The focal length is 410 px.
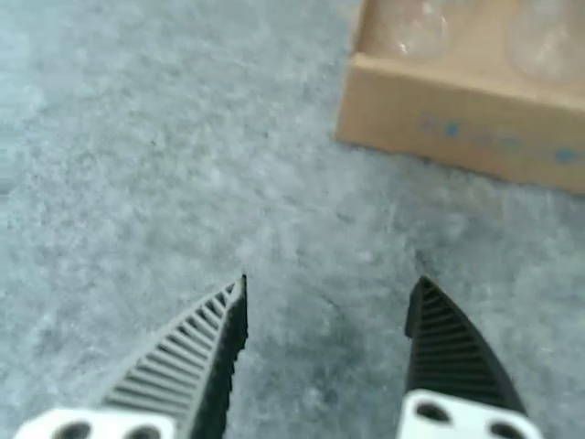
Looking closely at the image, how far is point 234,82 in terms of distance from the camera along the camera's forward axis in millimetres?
211

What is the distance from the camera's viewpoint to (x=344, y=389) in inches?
6.03

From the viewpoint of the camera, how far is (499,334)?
0.16m

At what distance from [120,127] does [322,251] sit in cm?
11.5

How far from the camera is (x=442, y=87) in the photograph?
147mm

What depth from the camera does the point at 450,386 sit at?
0.08 m

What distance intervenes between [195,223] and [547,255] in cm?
15.0

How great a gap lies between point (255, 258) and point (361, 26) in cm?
10.6

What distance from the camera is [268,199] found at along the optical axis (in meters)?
0.18

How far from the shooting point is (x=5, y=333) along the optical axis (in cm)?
16.1

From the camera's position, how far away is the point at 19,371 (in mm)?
156

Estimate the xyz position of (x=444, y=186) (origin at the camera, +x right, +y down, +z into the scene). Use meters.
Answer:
(0.069, -0.016, 0.186)

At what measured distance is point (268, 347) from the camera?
15.9cm

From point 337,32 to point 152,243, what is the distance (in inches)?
5.86

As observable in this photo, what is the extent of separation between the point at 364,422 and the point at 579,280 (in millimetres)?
106

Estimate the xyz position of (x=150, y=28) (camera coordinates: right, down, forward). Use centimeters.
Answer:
(-7.7, -10.5, 22.5)

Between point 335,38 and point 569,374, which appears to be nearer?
point 569,374

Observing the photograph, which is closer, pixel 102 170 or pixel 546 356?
pixel 546 356

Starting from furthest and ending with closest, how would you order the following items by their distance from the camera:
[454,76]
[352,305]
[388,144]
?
1. [388,144]
2. [352,305]
3. [454,76]

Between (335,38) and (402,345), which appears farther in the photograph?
(335,38)

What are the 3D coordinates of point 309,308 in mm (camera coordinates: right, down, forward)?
(7, 35, 165)

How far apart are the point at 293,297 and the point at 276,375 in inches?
1.18

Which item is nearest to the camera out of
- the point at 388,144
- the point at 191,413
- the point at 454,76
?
the point at 191,413
